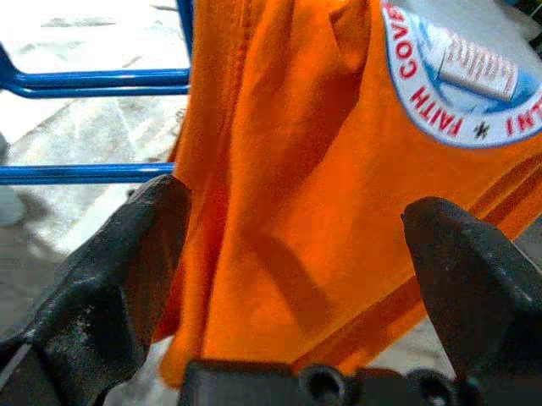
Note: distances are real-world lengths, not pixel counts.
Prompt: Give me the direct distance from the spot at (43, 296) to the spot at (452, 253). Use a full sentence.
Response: The real-world distance between the spot at (43, 296) and the spot at (452, 253) is approximately 82 mm.

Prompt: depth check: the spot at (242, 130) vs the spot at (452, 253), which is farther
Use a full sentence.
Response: In terms of distance to the camera, between the spot at (242, 130) and the spot at (452, 253) the larger belongs to the spot at (242, 130).

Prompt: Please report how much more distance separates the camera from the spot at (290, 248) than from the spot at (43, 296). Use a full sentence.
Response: The depth of the spot at (290, 248) exceeds that of the spot at (43, 296) by 83 mm.

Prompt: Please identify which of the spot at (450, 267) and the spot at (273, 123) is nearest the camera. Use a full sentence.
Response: From the camera's viewpoint, the closer of the spot at (450, 267) and the spot at (273, 123) is the spot at (450, 267).

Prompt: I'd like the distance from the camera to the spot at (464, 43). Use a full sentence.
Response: Along the camera's viewing axis, the spot at (464, 43) is 129 mm out.

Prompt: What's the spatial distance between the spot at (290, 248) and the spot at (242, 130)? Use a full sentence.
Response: From the spot at (290, 248) to the spot at (242, 130) it is 51 mm.

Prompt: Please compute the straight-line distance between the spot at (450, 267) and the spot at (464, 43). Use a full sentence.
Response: The real-world distance between the spot at (450, 267) and the spot at (464, 43) is approximately 97 mm.

